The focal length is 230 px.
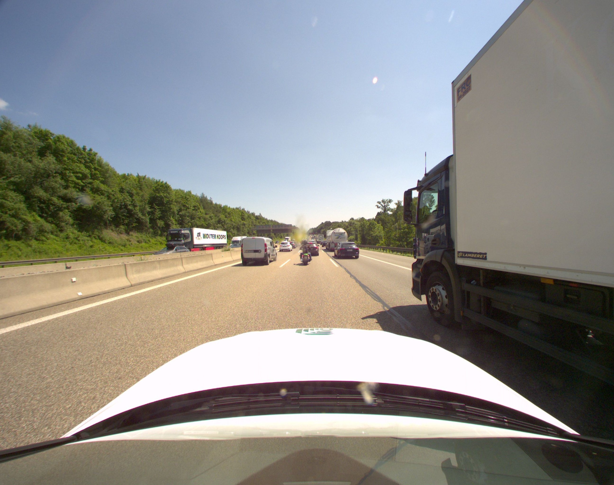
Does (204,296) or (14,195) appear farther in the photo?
(14,195)

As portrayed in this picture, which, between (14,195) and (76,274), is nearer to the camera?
(76,274)

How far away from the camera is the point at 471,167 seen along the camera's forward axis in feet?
10.3

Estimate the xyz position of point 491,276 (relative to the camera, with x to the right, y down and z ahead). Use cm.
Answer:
(297, 58, 378)

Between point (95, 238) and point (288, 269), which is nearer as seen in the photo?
point (288, 269)

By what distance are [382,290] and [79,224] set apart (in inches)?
2000

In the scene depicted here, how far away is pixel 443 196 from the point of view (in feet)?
13.4

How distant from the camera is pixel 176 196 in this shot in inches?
2401

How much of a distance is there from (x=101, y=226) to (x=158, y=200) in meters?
16.2

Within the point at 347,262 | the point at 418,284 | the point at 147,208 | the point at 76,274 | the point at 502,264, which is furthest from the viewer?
the point at 147,208

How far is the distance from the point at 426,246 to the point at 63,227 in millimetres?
47507

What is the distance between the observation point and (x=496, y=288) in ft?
9.80

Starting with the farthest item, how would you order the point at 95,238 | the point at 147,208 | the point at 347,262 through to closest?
the point at 147,208
the point at 95,238
the point at 347,262

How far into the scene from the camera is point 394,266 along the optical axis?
44.7 feet

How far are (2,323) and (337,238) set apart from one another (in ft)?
97.8

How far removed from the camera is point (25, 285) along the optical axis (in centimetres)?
532

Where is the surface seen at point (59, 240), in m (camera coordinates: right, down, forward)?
(-34.00, -0.05, 30.97)

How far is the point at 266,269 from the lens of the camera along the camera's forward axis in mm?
12891

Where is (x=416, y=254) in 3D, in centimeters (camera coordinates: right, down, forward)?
(240, 31, 523)

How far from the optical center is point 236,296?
637 cm

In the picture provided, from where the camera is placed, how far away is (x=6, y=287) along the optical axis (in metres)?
4.98

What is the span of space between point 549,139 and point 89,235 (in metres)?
49.4

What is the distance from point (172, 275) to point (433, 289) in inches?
422
